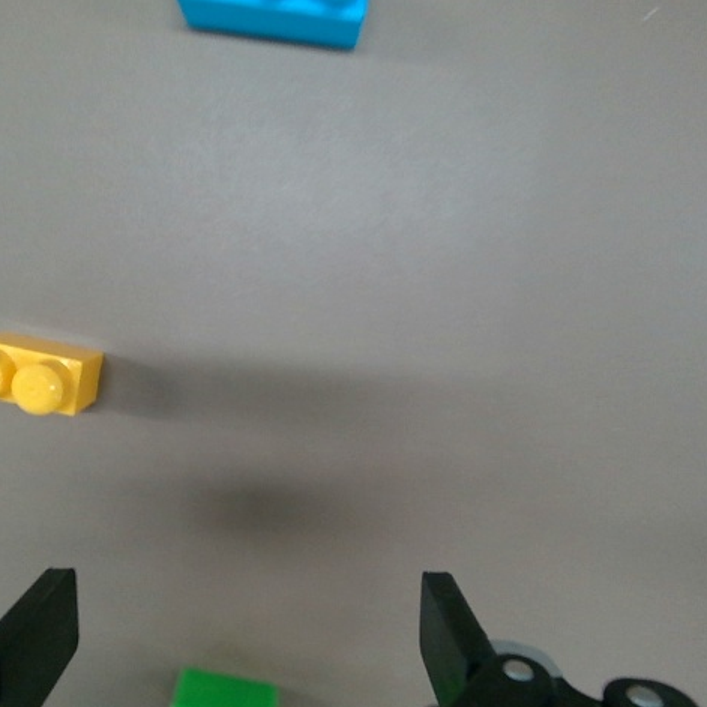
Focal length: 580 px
(1) A tight bounding box around the block at (45, 376) must grow to also include the green brick at (204, 694). Which side edge has to be pushed outward, the left or right one?
Solution: right
(2) To drag the block at (45, 376) away from the centre of the photo, which way should it be pulled, right or left?
Solution: left
(3) Should a centred tool travel away from or towards the right side of the frame to grab the green brick at (204, 694)?
Solution: away from
